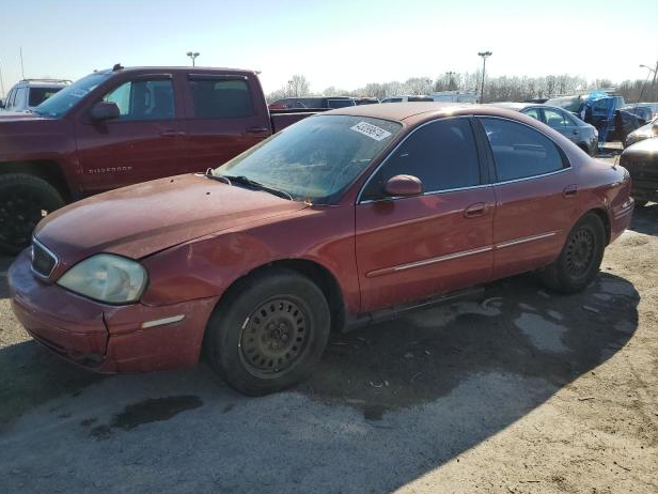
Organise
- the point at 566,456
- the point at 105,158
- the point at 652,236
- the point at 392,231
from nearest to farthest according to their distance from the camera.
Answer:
the point at 566,456 → the point at 392,231 → the point at 105,158 → the point at 652,236

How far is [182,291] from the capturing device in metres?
2.67

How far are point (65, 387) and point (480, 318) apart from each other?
3.01 metres

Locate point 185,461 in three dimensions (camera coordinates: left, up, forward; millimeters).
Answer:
(678, -1010, 2503)

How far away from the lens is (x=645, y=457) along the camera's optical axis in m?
2.65

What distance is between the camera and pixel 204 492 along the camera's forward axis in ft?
7.60

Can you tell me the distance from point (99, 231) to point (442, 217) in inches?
83.6

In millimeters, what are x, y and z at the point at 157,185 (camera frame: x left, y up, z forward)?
(1238, 444, 3821)

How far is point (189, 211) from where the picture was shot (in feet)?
10.0

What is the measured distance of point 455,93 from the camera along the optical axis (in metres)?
39.5

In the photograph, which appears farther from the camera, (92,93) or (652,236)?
(652,236)

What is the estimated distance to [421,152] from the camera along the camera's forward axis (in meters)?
3.60

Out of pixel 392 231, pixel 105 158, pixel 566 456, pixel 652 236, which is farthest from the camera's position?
pixel 652 236

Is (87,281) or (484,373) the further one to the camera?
(484,373)

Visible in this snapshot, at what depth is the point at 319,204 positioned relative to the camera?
3.16 metres

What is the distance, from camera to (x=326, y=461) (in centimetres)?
254

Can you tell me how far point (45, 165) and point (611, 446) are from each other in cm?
556

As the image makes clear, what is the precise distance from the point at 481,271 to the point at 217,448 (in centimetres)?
225

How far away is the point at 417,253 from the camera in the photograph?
347 centimetres

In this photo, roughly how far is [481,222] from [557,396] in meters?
1.25

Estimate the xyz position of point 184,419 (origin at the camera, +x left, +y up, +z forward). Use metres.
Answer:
(0.78, -0.92, 2.84)

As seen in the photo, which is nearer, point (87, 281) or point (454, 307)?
point (87, 281)

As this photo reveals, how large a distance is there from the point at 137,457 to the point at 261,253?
1155 mm
